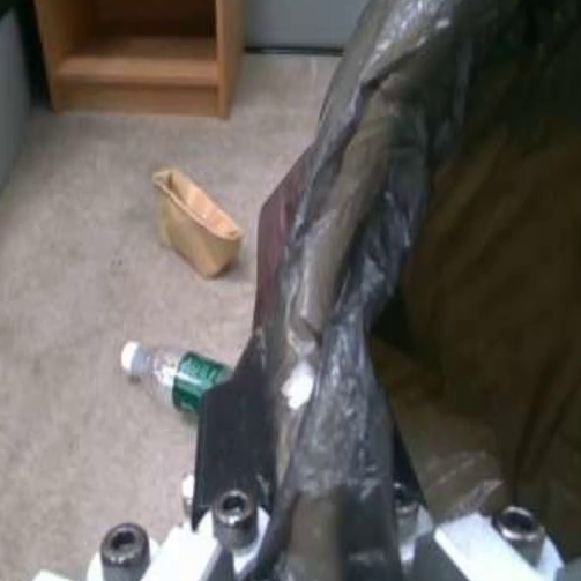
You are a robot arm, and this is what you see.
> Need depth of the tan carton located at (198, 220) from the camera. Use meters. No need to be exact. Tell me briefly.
Somewhere near 0.85 m.
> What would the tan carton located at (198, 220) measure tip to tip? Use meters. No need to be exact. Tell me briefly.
0.17 m, roughly.
